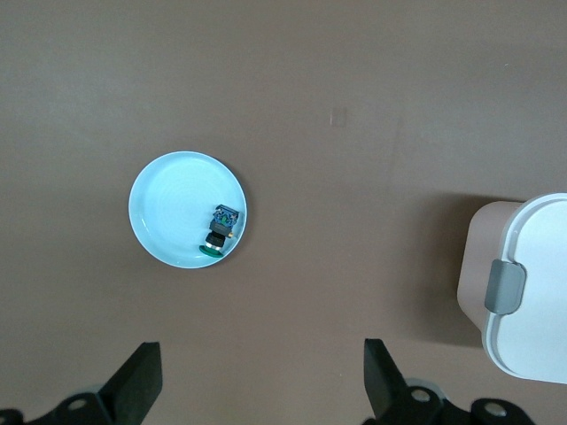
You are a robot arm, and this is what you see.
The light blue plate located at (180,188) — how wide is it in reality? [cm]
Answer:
18.3
